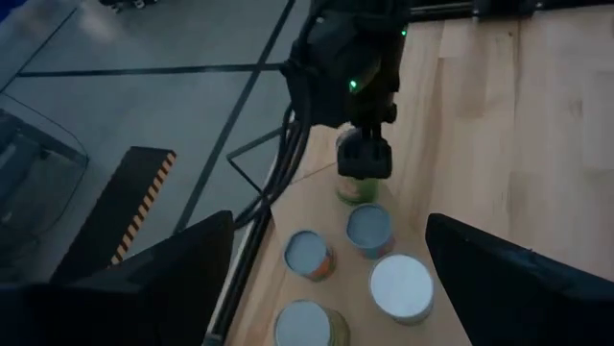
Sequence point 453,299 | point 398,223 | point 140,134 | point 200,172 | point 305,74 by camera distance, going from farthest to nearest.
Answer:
1. point 140,134
2. point 200,172
3. point 398,223
4. point 305,74
5. point 453,299

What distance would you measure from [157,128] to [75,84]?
1589 mm

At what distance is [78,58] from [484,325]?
4425 millimetres

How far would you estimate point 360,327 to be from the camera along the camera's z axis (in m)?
0.413

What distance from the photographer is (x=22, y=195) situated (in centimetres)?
244.5

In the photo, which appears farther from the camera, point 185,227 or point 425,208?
point 185,227

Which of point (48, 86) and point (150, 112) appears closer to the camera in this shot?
point (150, 112)

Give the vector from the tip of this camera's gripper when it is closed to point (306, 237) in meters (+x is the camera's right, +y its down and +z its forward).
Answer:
(-0.014, 0.069, 0.333)

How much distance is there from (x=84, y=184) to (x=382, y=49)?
2.643 m

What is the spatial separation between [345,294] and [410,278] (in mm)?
133

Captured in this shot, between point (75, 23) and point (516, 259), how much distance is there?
5325mm

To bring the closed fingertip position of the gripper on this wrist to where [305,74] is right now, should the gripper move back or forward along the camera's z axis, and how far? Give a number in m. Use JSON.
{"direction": "forward", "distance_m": 0.139}

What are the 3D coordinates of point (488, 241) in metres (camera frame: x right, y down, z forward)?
(0.048, 0.017, 0.082)

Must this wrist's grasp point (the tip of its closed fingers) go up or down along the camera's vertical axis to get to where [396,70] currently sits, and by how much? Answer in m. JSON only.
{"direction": "up", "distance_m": 0.123}

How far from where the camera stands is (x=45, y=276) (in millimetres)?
1947

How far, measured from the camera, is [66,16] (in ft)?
13.568

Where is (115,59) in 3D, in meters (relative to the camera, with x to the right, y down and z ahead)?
(-1.945, -1.174, 3.094)

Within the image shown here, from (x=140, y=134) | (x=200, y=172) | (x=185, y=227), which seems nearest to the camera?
(x=185, y=227)

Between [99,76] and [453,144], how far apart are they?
11.611 feet

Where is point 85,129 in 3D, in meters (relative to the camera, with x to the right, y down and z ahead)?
(-1.917, -0.402, 2.643)

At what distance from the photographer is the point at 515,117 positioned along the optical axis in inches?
20.79

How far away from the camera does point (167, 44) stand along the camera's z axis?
2900 millimetres

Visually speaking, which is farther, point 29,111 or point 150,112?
point 29,111

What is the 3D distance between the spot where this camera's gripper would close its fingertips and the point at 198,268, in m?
0.050

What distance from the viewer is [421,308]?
1.030 feet

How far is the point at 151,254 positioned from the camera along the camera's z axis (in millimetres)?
72

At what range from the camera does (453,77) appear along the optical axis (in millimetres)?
611
